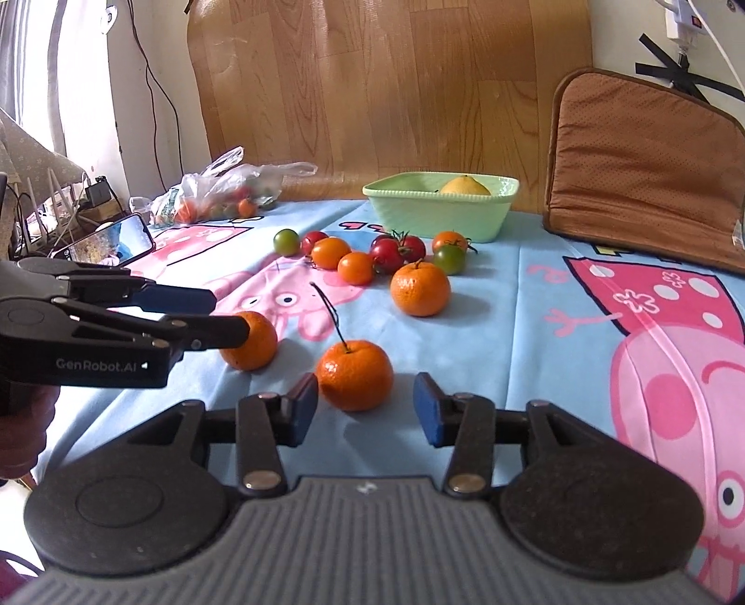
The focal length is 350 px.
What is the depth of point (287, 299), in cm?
27.7
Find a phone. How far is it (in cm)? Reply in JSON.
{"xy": [125, 240], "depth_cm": 41.9}
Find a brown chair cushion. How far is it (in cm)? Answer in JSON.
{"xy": [647, 164], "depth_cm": 34.9}
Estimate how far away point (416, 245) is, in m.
0.306
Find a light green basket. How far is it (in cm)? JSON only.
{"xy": [404, 200], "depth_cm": 35.2}
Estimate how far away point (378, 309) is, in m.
0.251
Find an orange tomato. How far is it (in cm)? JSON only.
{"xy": [355, 267], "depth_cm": 27.8}
